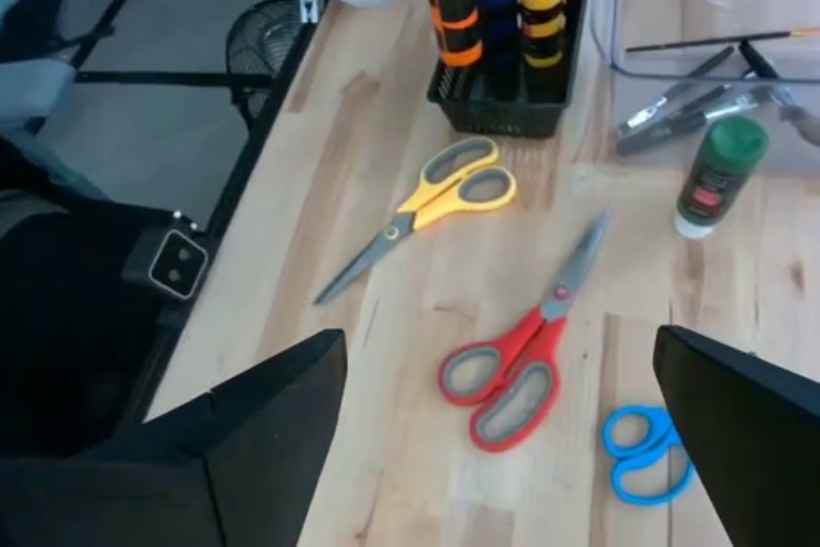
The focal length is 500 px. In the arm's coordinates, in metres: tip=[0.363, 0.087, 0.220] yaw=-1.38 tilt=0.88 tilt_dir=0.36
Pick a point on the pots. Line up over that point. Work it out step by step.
Pots: pixel (545, 34)
Spot straight below the gripper: (554, 473)
Error right in the image ≈ 0.022 m
Error up in the image ≈ 0.340 m
Image right, in the arm's axes = (cos(yaw), sin(yaw)) = (cos(-1.38), sin(-1.38)) = (0.190, -0.982)
Image up, in the arm's axes = (-sin(yaw), cos(yaw)) = (0.982, 0.190)
Move = error right * image right + error up * image up = 0.022 * (0.190, -0.982) + 0.340 * (0.982, 0.190) = (0.338, 0.043) m
New position = tip + move = (0.363, 0.087) + (0.338, 0.043) = (0.701, 0.130) m
Distance to move = sqrt(0.338^2 + 0.043^2) = 0.341 m
Lined up before moving (within 0.02 m)? 0.341 >= 0.02, so no
